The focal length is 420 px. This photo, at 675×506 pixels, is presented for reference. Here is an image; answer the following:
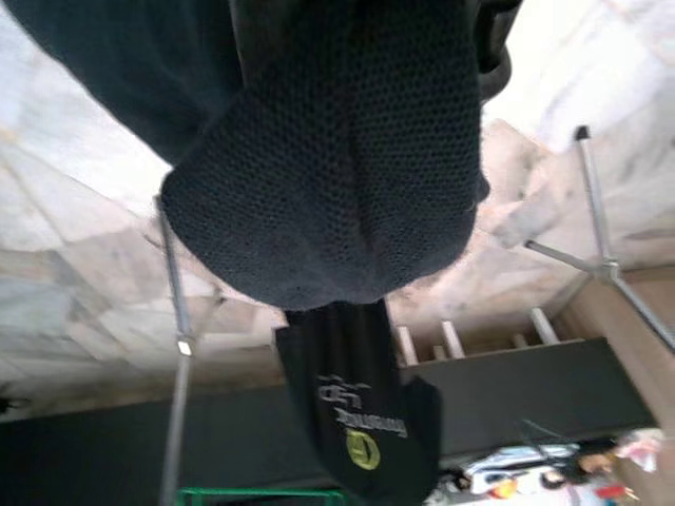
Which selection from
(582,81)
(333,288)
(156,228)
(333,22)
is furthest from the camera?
(156,228)

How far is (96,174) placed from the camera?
40.49 inches

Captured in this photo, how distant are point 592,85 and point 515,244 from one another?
59.2 cm

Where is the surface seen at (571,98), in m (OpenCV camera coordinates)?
(0.573, -0.403, 1.025)

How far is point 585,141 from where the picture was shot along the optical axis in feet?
3.547

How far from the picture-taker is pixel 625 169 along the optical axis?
4.069 ft

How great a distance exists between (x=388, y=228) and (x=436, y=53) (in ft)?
0.105

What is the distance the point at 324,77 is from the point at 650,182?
5.190ft

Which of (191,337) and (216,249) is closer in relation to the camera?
(216,249)

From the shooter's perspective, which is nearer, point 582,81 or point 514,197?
point 582,81

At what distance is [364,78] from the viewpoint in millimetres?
75

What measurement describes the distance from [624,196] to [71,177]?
1.614 meters

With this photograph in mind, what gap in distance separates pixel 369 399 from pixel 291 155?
859 mm

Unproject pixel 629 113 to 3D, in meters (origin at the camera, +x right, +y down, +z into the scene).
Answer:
(0.755, -0.386, 1.080)

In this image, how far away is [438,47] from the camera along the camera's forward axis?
73 millimetres

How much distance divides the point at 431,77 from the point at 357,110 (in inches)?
0.57

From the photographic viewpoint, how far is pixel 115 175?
40.84 inches

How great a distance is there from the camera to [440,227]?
76 millimetres

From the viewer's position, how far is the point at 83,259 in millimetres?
1261

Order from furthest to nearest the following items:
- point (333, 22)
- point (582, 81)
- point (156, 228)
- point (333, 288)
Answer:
point (156, 228) > point (582, 81) > point (333, 288) > point (333, 22)

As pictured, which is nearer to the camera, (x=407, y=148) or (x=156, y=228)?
(x=407, y=148)

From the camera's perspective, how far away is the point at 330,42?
0.239ft

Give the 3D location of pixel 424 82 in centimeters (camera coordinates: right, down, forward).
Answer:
(1.5, -3.2, 7.5)
